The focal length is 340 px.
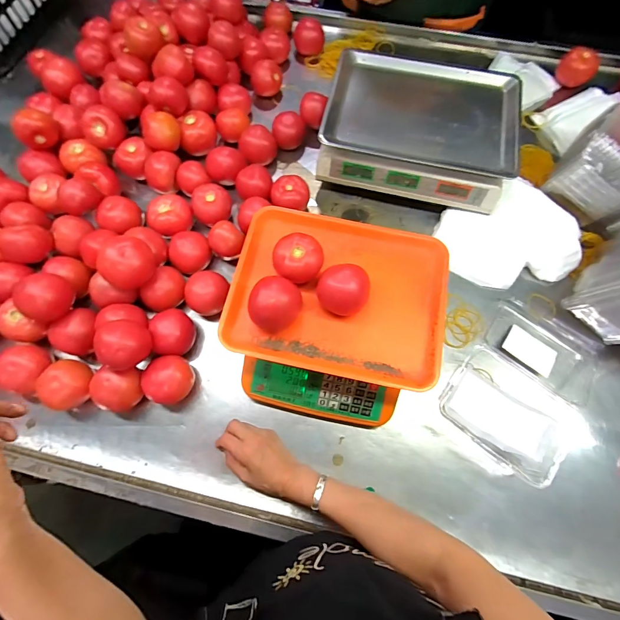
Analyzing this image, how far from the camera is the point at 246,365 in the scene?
1.668 feet

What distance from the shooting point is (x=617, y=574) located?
48.0 centimetres

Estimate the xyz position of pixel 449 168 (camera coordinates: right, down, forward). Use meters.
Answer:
(0.245, -0.248, 0.603)

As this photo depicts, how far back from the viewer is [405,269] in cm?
51.8

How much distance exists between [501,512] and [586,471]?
0.473ft

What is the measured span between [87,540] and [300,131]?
1604mm

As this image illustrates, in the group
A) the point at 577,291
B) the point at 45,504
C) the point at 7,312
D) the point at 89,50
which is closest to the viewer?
the point at 7,312

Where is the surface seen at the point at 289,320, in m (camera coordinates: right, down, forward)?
(-0.027, 0.014, 0.451)

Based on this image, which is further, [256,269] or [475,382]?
[475,382]

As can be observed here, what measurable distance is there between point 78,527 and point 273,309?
1.447 m

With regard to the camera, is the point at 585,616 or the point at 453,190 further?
the point at 453,190

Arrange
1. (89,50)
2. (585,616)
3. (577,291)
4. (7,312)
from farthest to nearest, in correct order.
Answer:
(89,50)
(577,291)
(7,312)
(585,616)

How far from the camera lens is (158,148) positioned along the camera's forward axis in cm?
65.1

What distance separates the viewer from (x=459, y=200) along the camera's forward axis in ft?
2.081

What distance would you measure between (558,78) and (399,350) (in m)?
0.801

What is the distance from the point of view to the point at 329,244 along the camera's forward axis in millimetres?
527

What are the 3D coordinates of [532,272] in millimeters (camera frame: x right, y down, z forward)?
(405, -68, 628)

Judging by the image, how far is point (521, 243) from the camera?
0.632 metres

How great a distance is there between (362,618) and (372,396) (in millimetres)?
275

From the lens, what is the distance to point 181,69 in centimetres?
64.9

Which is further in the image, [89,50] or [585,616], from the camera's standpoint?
[89,50]

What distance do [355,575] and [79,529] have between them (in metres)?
1.471

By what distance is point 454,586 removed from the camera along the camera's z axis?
1.030 feet
